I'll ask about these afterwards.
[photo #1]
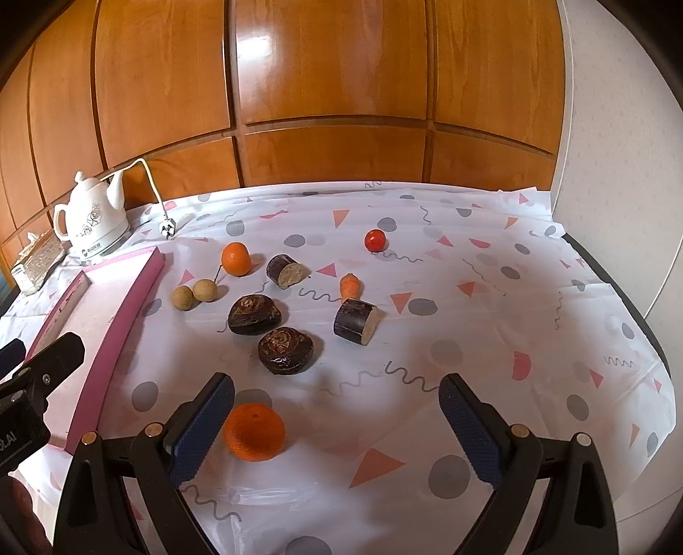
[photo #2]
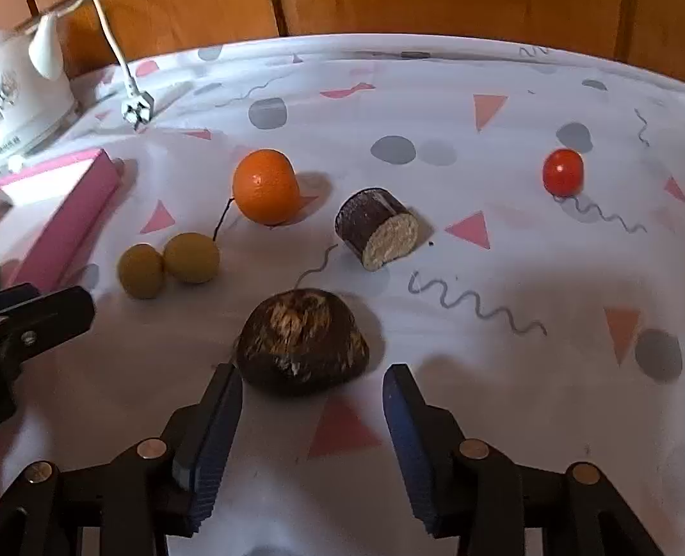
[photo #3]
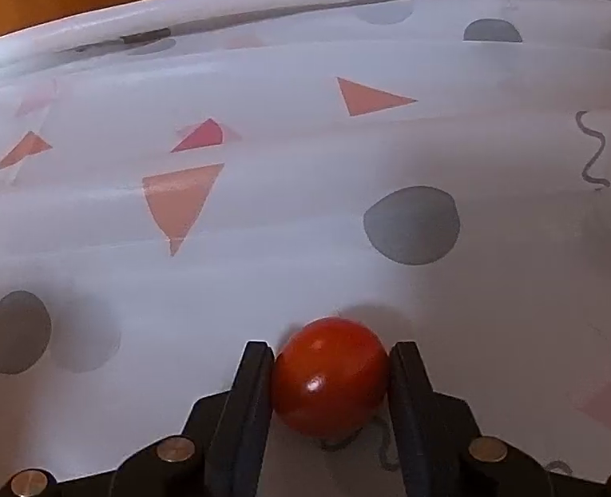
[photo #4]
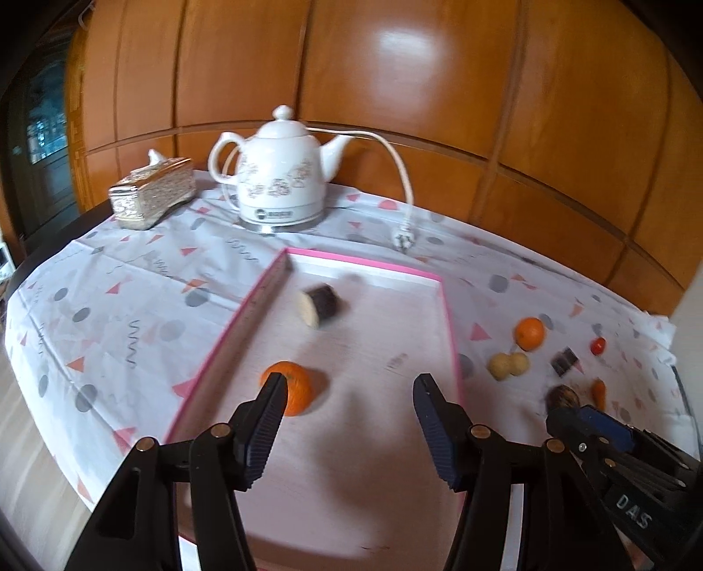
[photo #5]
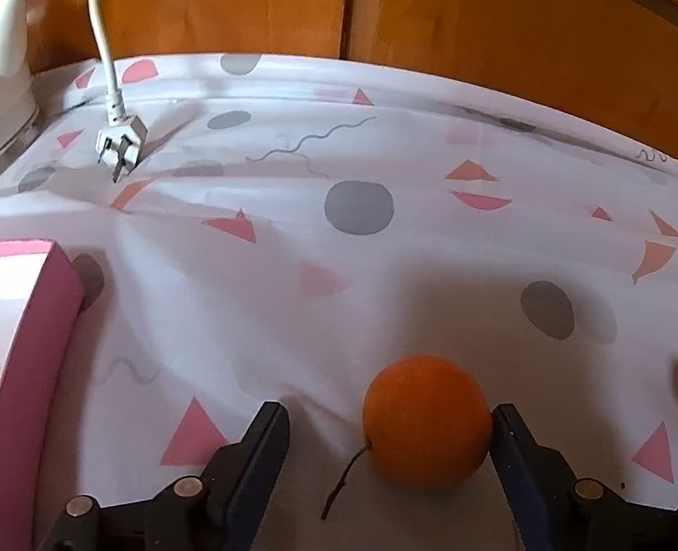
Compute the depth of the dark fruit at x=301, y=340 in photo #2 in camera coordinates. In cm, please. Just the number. 13.7
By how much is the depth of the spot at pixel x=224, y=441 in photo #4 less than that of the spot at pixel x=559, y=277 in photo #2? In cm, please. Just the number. 10.8
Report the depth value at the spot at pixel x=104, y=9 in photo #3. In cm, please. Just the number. 24.1
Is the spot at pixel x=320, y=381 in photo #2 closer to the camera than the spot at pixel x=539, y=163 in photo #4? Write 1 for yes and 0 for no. 1
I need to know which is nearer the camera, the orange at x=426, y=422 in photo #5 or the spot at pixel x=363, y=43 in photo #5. orange at x=426, y=422 in photo #5
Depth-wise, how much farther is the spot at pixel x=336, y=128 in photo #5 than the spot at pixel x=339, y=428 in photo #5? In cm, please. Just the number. 11.9
